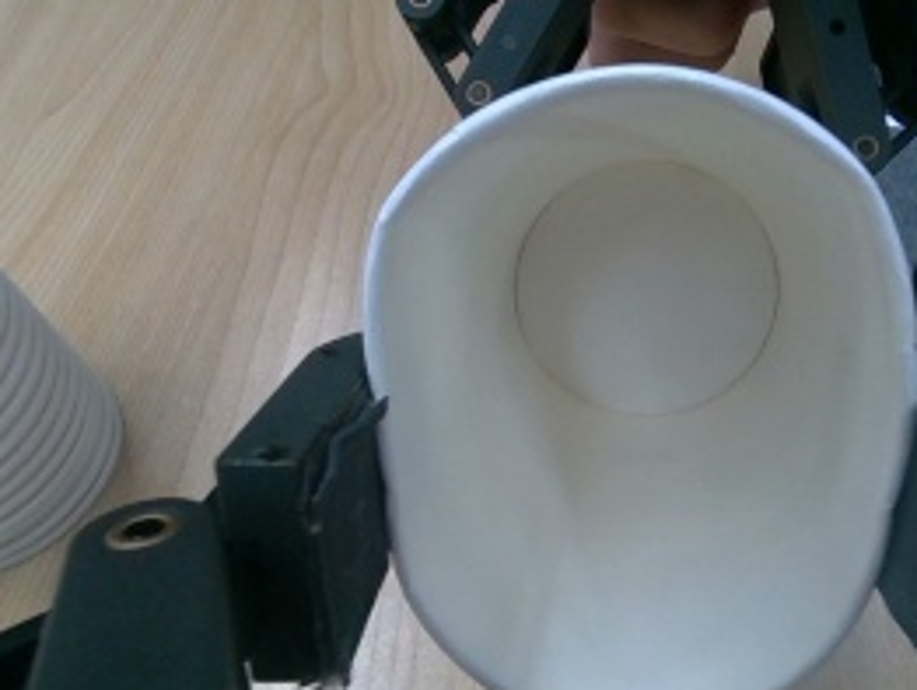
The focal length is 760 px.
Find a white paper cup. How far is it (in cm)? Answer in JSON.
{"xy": [638, 320], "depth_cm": 13.3}
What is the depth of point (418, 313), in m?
0.095
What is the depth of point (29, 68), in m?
0.320
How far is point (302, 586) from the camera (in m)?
0.077
